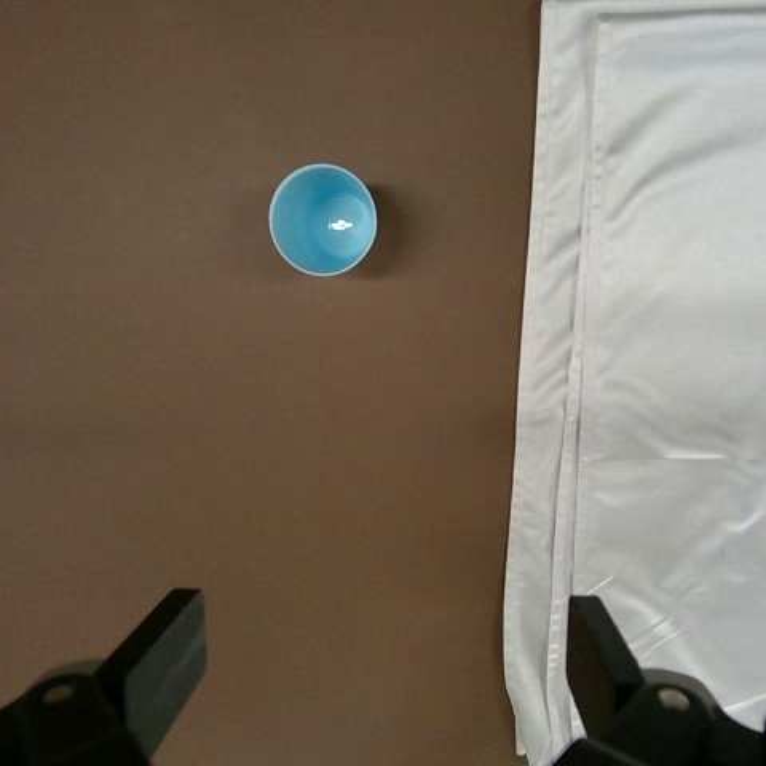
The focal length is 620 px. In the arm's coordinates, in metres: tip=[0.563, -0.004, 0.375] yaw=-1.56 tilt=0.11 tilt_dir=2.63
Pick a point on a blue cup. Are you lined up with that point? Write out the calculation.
Blue cup: pixel (323, 222)
Where the gripper would land: (437, 382)
Gap right in the image ≈ -0.093 m
Gap up in the image ≈ 0.137 m
Image right, in the arm's axes = (cos(yaw), sin(yaw)) = (cos(-1.56), sin(-1.56)) = (0.011, -1.000)
Image up, in the arm's axes = (-sin(yaw), cos(yaw)) = (1.000, 0.011)
Move = gap right * image right + gap up * image up = -0.093 * (0.011, -1.000) + 0.137 * (1.000, 0.011) = (0.136, 0.095) m
Goal = tip + move = (0.563, -0.004) + (0.136, 0.095) = (0.699, 0.091) m
Length of the move = sqrt(0.136^2 + 0.095^2) = 0.166 m
Lined up (within 0.02 m)? 0.166 >= 0.02, so no
